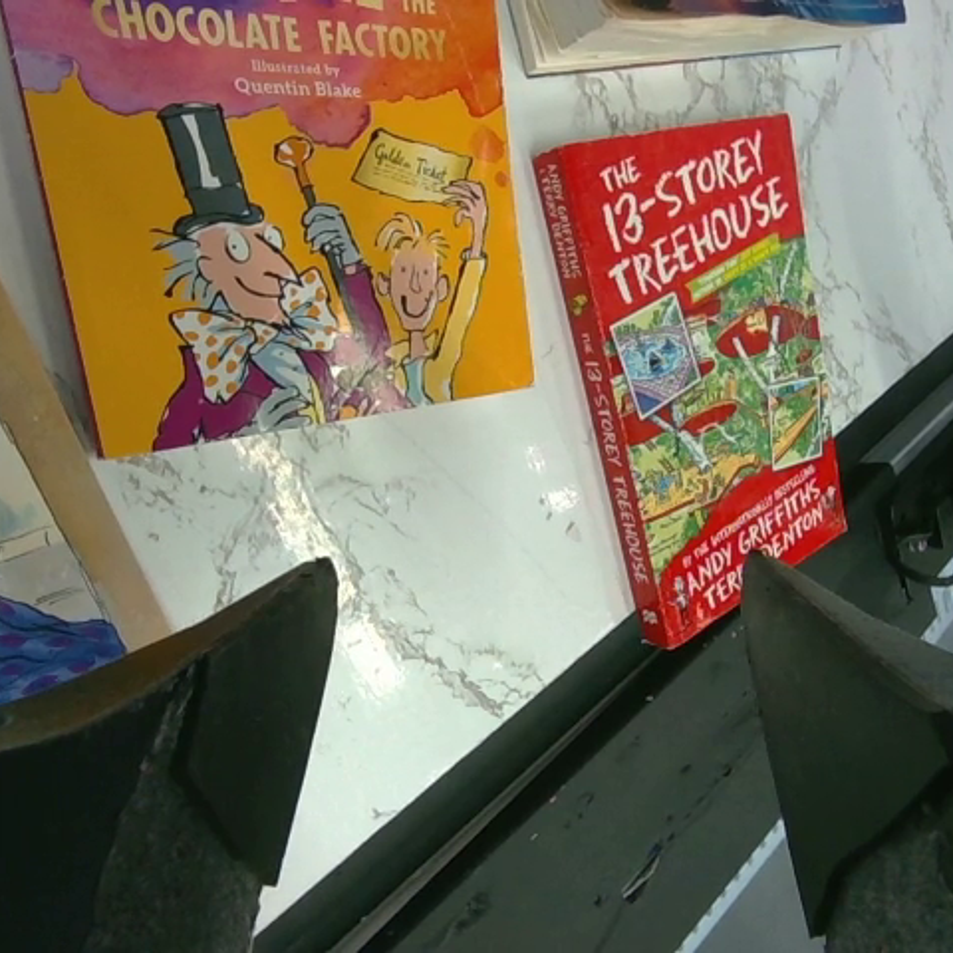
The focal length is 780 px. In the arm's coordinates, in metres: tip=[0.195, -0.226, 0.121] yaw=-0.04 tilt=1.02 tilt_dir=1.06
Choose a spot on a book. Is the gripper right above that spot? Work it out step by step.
Book: pixel (678, 223)
Spot straight below the gripper: (321, 536)
Gap right in the picture ≈ 0.135 m
Gap up in the picture ≈ 0.117 m
Picture right, in the arm's axes = (cos(yaw), sin(yaw)) = (cos(-0.04), sin(-0.04)) = (0.999, -0.040)
Picture up, in the arm's axes = (-sin(yaw), cos(yaw)) = (0.040, 0.999)
Move = gap right × picture right + gap up × picture up = 0.135 × (0.999, -0.040) + 0.117 × (0.040, 0.999) = (0.140, 0.111) m
Goal = tip + move = (0.195, -0.226) + (0.140, 0.111) = (0.335, -0.115) m
Distance to move = √(0.140² + 0.111²) = 0.179 m
Lined up (within 0.02 m)? 0.179 ≥ 0.02, so no
